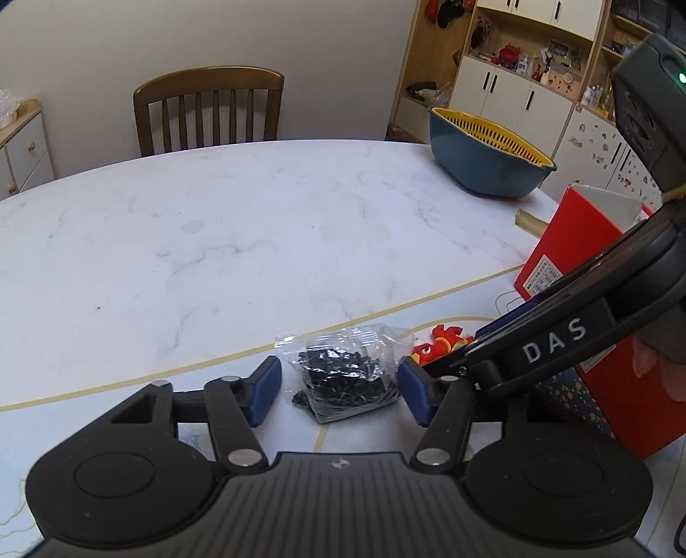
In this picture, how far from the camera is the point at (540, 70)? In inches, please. 62.2 inches
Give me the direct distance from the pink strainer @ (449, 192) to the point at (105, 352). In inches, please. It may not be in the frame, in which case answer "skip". skip
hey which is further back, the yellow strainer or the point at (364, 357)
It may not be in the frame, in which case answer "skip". the yellow strainer
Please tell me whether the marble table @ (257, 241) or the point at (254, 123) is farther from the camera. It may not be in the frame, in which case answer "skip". the point at (254, 123)
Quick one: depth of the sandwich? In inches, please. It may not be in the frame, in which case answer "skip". skip
